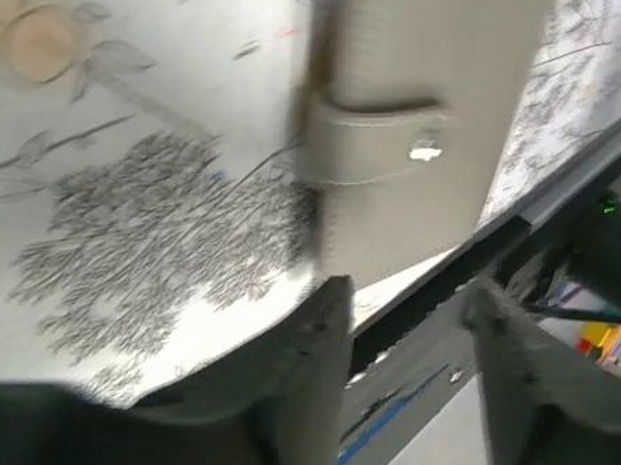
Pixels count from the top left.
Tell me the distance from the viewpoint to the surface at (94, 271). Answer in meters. 0.131 meters
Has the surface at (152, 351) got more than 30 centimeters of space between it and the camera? No
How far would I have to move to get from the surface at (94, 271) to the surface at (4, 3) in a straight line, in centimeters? 5.6 centimeters
